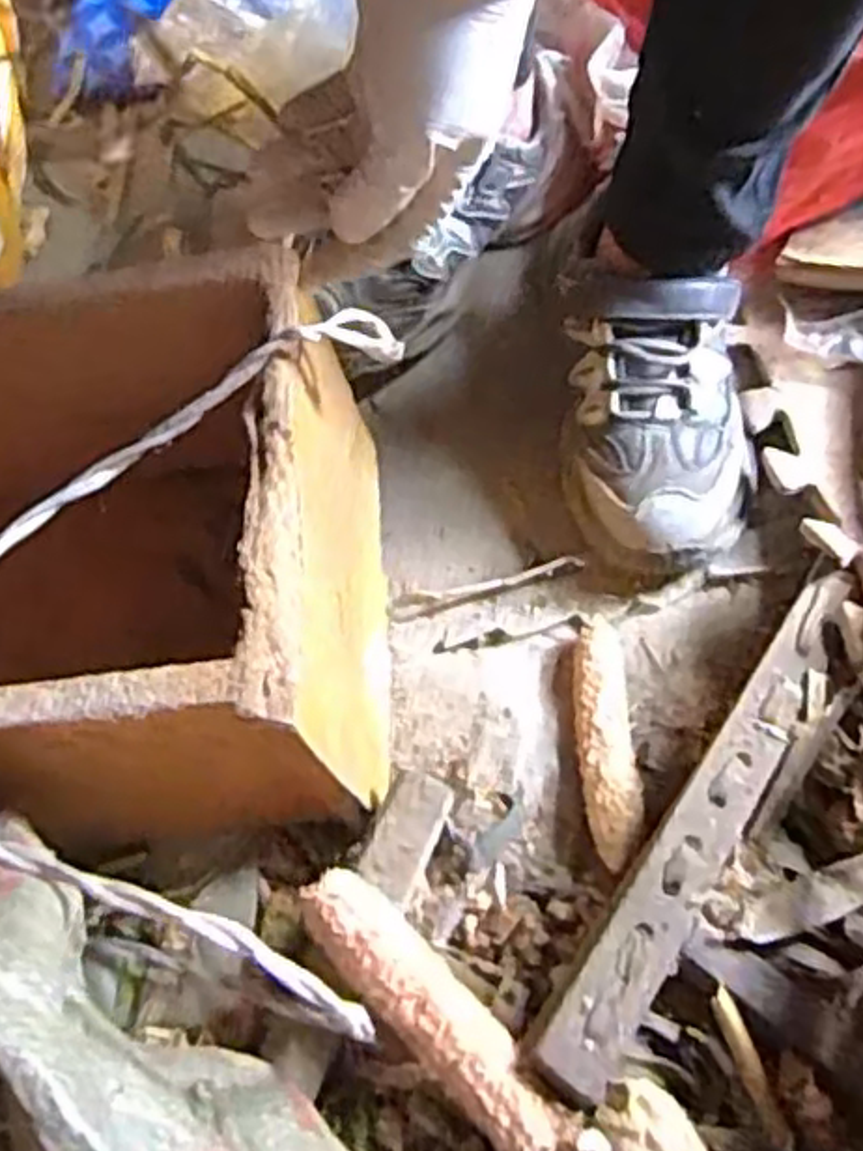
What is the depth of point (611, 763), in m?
0.550
